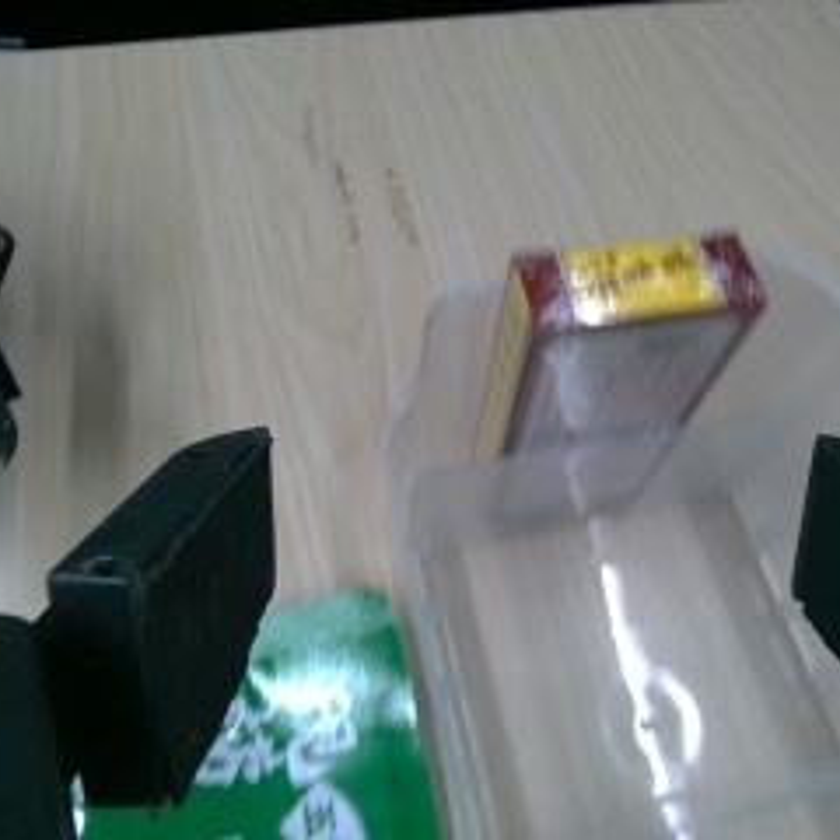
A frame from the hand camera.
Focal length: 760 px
Q1. If the tub seen at <649, 698> were knocked straight sideways toward the farther of the photo's left and right edges, which edge would it head for, left or right?
A. right
B. left
A1. B. left

Q2. Suppose a robot drags the box seen at <621, 358> a little to the right. Relative to the image, is that toward the centre or away from the centre?
A. away from the centre
B. toward the centre
A2. A. away from the centre

